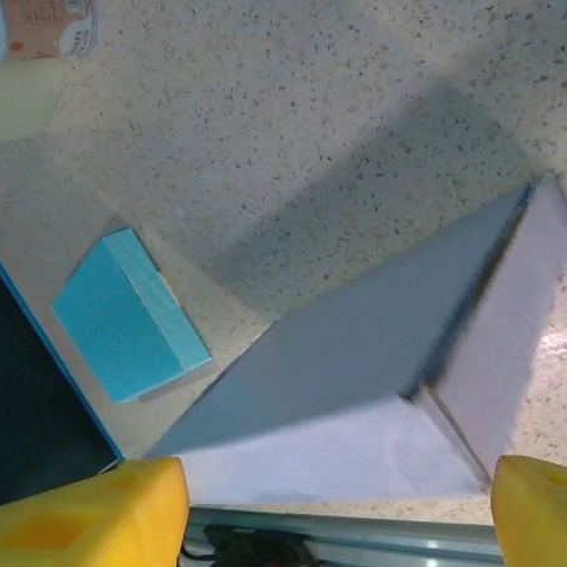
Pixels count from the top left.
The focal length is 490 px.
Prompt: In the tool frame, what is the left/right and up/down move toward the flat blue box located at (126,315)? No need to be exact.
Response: Left by 18 centimeters and down by 13 centimeters.

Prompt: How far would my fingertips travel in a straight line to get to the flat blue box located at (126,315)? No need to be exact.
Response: 38 centimeters.

